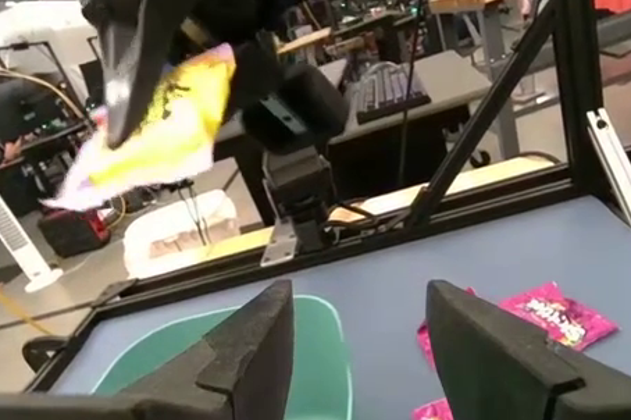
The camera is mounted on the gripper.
Give the vertical distance between the gripper's pointing direction and the yellow packet @ <161, 114> in the hand-mounted camera view. A rough figure will do.

Up by 4 cm

How far away does the yellow packet @ <161, 114> sit from the point where this was shot? A rough figure will do.

18 cm

Could you work out how far sideways the hand has to go to line up with the yellow packet @ <161, 114>? A rough figure will do.

Left by 8 cm

